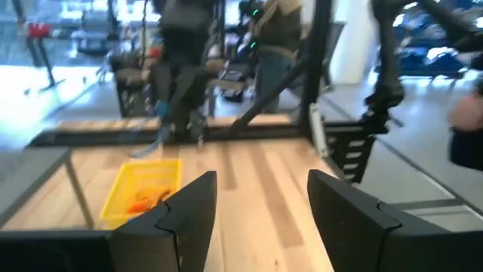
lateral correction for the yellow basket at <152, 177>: left
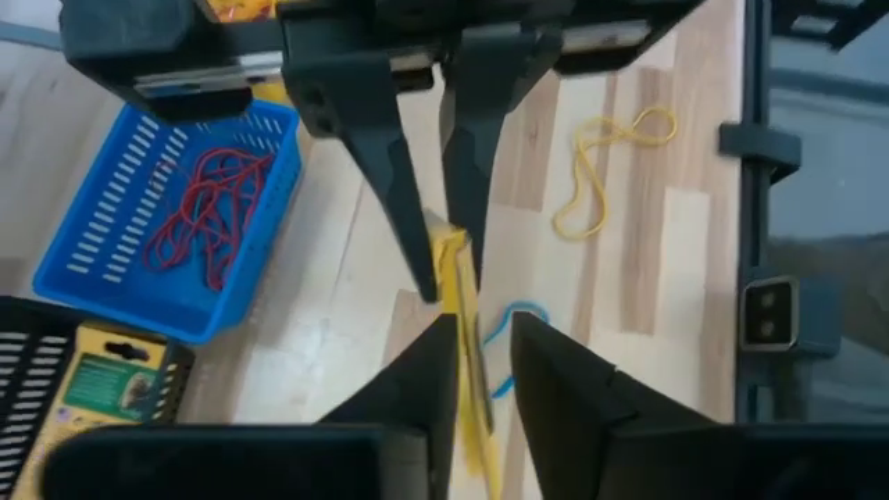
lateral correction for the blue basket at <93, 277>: left
